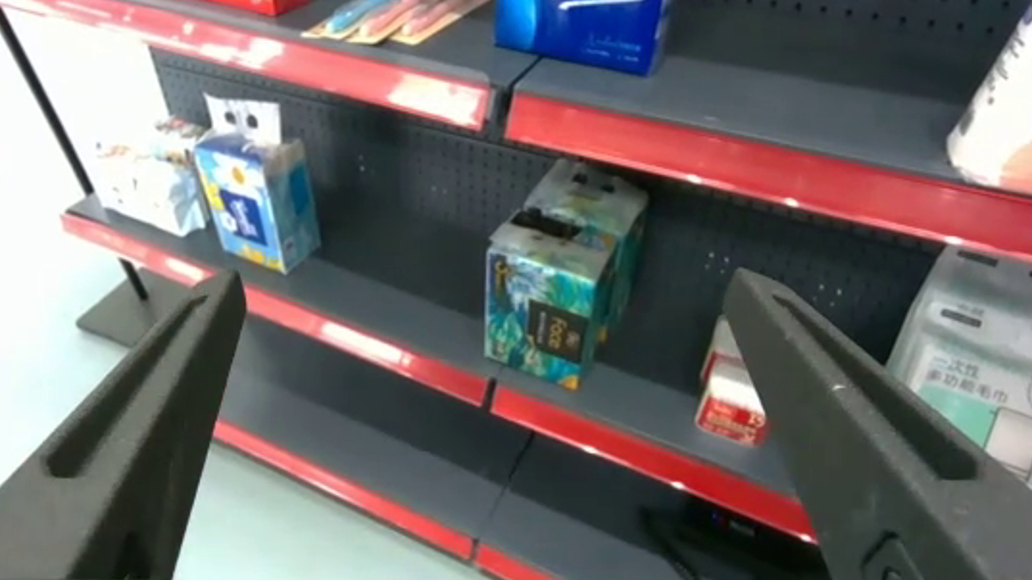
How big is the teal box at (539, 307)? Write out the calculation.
True span ≈ 19.1 cm
Edges: (523, 369), (561, 224)
Span in the image = √((561 - 523)² + (369 - 224)²) = 150 px
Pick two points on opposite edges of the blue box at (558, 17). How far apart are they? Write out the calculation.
True span ≈ 15.3 cm
Edges: (496, 17), (665, 17)
Span in the image = 665 - 496 = 169 px
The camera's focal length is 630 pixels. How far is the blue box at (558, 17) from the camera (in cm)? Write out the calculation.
Depth = focal length · true span / span in the image = 630 · 15.3 / 169 = 57.0 cm
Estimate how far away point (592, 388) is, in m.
0.80
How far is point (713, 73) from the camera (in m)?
0.57
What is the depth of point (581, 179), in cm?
81.2
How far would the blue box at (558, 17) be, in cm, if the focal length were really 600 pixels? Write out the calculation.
Depth = focal length · true span / span in the image = 600 · 15.3 / 169 = 54.3 cm
